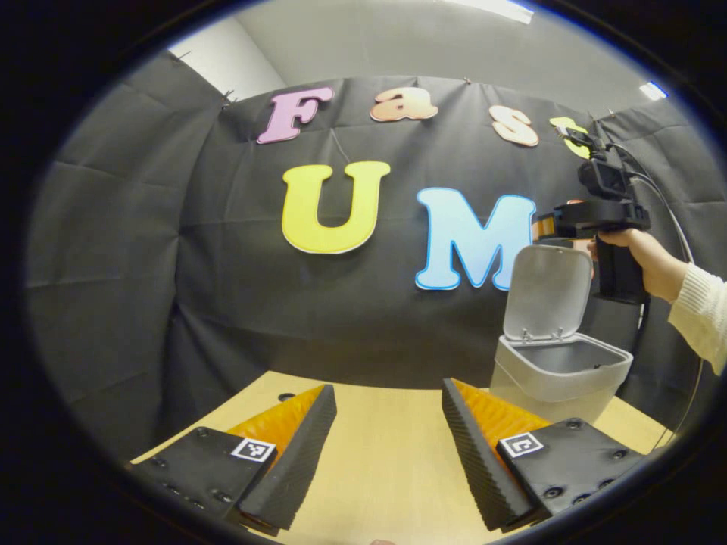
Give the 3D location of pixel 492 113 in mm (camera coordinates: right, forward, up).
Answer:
(566, 761, 844)

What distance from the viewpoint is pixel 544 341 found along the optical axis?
0.417 m

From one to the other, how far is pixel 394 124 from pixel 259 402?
1.189 meters

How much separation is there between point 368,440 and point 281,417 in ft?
1.601

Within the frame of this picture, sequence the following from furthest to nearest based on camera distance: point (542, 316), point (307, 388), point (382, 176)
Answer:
point (382, 176)
point (307, 388)
point (542, 316)

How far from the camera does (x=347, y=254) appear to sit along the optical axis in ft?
2.448

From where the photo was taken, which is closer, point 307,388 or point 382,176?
point 307,388

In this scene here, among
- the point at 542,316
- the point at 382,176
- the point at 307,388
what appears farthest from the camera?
the point at 382,176

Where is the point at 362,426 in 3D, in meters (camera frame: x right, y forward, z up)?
(-0.012, 0.484, -0.429)

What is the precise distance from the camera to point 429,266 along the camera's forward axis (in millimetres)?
713

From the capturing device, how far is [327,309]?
748mm

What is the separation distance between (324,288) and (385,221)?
0.308 m

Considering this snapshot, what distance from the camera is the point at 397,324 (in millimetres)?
726

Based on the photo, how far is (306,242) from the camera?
0.757 metres

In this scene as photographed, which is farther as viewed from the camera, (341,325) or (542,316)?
(341,325)

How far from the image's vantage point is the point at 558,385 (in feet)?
0.740

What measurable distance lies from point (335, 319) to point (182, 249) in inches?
28.67

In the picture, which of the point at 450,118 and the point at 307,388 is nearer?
the point at 307,388

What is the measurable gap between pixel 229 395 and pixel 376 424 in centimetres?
68.9

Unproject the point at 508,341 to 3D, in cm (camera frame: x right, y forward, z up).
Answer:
(31.3, 43.8, -17.2)

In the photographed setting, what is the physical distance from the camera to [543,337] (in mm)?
421

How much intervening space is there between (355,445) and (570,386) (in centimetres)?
45.0

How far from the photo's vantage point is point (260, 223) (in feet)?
2.522
